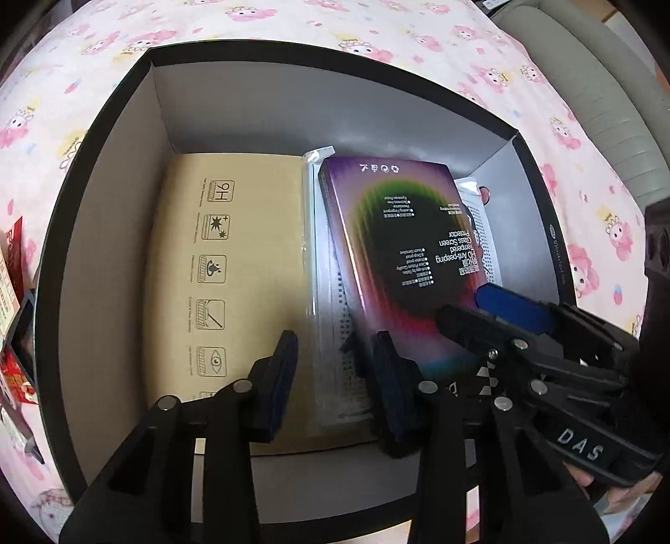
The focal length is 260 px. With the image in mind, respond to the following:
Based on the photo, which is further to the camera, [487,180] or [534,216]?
[487,180]

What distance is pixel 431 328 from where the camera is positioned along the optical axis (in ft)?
0.457

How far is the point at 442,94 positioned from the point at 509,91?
0.400m

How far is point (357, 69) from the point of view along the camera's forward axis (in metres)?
0.124

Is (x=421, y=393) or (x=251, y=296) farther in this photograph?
(x=251, y=296)

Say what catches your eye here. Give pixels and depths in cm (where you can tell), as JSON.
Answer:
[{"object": "rainbow screen-protector box", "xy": [401, 260], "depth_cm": 14.4}, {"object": "white cartoon bead board", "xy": [481, 234], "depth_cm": 19.4}, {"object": "pink cartoon bedsheet", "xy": [377, 33]}, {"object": "tan screen-protector pack", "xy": [235, 268], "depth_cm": 15.1}, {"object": "grey-green headboard", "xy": [594, 84]}]

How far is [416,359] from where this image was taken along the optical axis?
5.23 inches

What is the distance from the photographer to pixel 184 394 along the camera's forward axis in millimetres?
124

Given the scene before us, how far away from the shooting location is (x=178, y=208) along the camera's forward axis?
149 millimetres

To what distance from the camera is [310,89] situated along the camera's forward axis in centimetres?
13.8

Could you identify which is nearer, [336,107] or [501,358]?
[501,358]

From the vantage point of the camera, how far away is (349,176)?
149 mm

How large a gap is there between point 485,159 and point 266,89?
205mm

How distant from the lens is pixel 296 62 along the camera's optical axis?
4.58 inches

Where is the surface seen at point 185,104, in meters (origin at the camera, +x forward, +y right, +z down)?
(0.128, -0.103, -0.117)

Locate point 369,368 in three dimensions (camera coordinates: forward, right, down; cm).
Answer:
(13.4, 2.0, 5.3)

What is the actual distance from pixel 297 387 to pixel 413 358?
69 millimetres

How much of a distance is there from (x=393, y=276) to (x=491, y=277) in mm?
108
